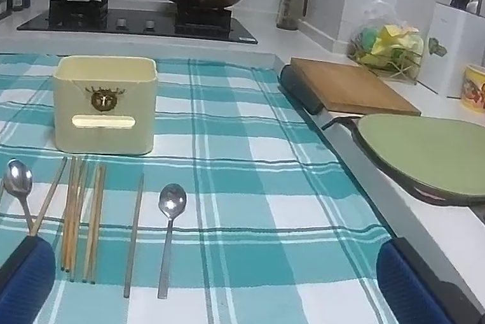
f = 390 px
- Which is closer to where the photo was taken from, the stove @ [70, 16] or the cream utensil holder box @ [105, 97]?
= cream utensil holder box
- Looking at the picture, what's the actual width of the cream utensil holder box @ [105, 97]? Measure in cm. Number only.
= 15.6
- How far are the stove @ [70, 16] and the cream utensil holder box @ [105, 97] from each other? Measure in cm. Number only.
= 79.2
